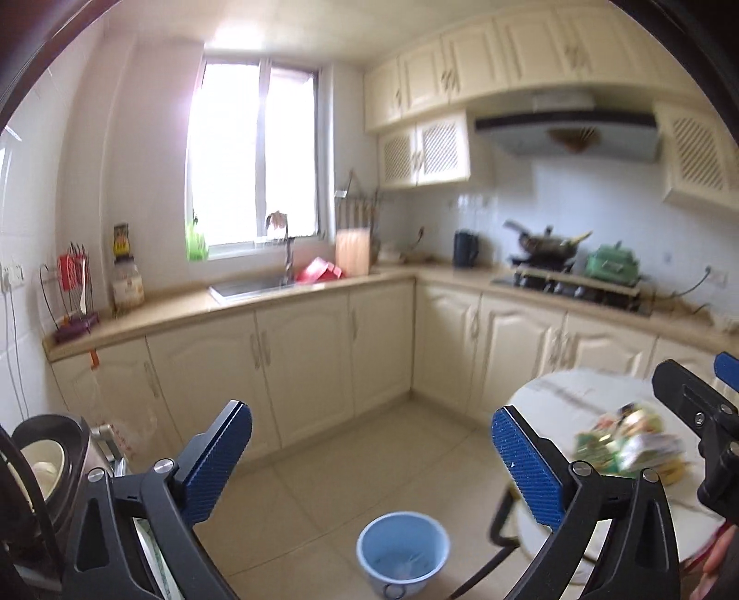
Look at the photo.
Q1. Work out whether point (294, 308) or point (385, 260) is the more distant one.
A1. point (385, 260)

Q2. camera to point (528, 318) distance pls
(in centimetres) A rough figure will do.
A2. 99

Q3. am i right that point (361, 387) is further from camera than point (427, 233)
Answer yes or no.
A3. no

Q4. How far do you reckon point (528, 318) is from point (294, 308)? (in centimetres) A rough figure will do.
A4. 91

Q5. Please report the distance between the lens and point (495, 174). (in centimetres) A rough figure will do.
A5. 147

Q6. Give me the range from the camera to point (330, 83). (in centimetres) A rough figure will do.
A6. 142

